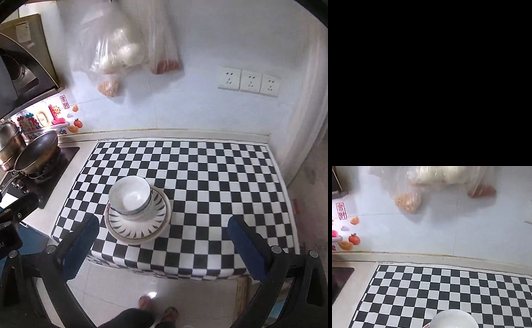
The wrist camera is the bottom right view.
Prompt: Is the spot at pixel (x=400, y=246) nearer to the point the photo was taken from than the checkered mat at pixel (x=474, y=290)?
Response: No.

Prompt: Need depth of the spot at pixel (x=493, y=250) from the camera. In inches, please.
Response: I'd say 28in.

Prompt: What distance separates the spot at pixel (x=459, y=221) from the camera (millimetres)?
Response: The spot at pixel (x=459, y=221) sits about 658mm away.

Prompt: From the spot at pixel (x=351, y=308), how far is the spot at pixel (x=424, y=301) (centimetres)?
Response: 27cm

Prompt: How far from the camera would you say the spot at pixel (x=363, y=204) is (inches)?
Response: The camera is 26in from the spot at pixel (x=363, y=204).

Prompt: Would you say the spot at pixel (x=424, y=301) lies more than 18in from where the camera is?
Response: Yes.

